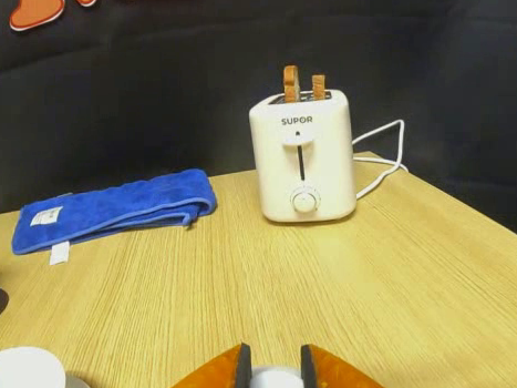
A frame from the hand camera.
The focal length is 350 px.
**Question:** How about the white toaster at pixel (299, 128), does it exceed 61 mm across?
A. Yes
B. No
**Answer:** A.

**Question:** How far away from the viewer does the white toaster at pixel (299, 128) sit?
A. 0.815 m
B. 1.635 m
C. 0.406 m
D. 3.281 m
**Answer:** C.

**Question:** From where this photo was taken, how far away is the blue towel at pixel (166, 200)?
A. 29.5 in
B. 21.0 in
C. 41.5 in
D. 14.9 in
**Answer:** B.

